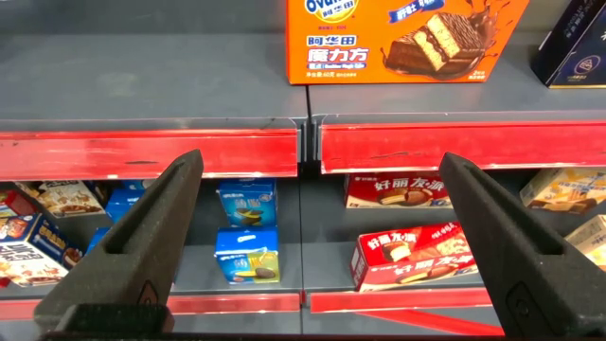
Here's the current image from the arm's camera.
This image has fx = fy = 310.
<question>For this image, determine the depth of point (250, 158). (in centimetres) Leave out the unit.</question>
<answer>25.7</answer>
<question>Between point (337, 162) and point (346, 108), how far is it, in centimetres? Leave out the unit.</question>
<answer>4.5</answer>
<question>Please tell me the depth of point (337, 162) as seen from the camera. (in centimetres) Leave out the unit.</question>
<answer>26.1</answer>
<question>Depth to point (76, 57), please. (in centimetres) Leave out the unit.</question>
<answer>30.6</answer>
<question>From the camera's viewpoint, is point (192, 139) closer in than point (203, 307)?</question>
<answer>yes</answer>
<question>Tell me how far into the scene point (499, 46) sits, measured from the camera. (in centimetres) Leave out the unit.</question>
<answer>25.1</answer>
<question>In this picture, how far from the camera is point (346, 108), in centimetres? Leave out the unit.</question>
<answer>25.7</answer>
